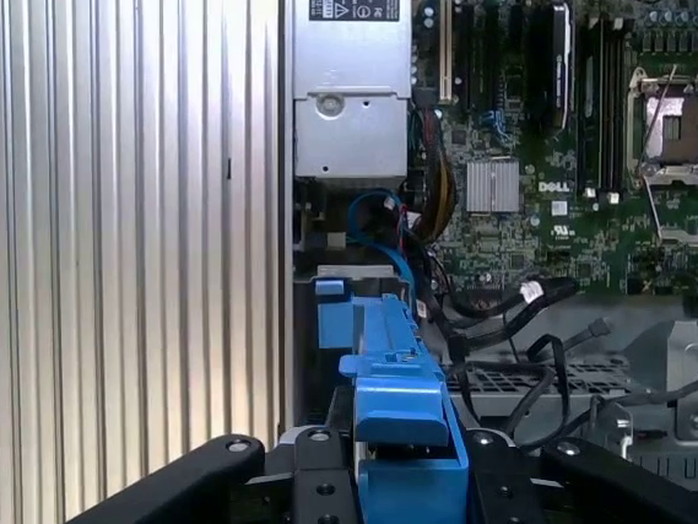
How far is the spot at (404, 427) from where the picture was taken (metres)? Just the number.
0.104
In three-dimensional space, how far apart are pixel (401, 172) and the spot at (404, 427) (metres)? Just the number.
0.187
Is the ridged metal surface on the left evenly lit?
No, it has bright, glossy highlights along its ridges with darker lines between them.
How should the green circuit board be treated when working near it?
Avoid bumping or pressing on its components, and touch it only by its edges if it has to be handled.
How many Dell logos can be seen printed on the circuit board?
One Dell logo can be seen on the board.
